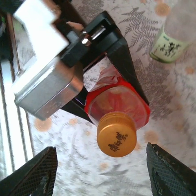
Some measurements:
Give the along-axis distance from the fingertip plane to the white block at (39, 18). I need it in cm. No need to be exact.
2 cm
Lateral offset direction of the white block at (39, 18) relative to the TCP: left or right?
left
